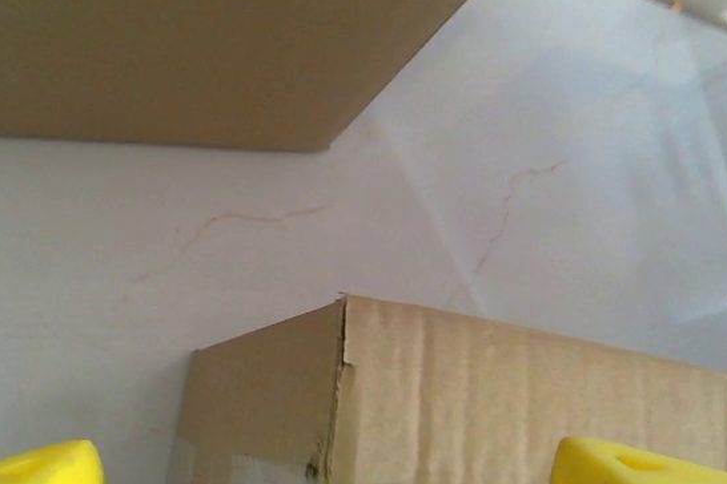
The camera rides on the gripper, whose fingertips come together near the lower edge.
**Question:** How far must I translate sideways so my jaws align with the box at 365,446 (inches)?
**Answer:** Estimate: 0.3 in right.

**Question:** Advance the TCP 1.1 in along its approach direction: would it remain short of the box at 365,446? Return a boolean.
**Answer:** False

